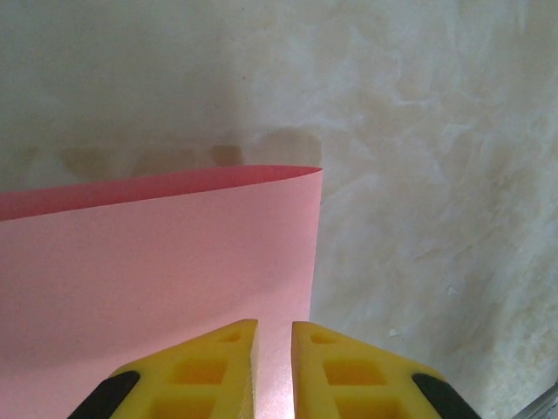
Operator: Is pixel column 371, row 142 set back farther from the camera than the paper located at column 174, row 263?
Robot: Yes.
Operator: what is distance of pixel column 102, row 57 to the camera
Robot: Close to 75 mm.
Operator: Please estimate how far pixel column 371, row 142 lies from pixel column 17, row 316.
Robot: roughly 119 mm
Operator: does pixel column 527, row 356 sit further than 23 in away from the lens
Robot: No.
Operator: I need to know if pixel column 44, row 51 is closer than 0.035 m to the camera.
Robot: No.
